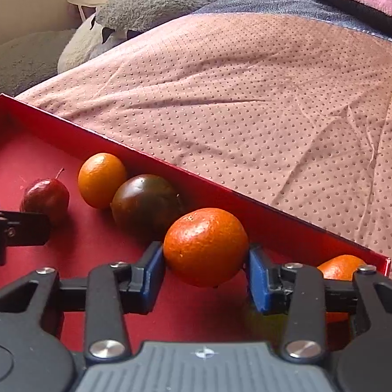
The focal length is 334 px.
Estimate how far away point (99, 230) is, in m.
0.20
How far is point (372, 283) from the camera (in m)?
0.08
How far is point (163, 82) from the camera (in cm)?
30.8
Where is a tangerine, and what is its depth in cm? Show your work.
Location: (205, 245)
Endpoints: (192, 285), (217, 208)
Span in pixels = √((217 - 192)² + (285 - 208)²) = 81 px
Actual span ≈ 3.4 cm
Distance = focal length · actual span / span in pixels = 334 · 3.4 / 81 = 14.0 cm
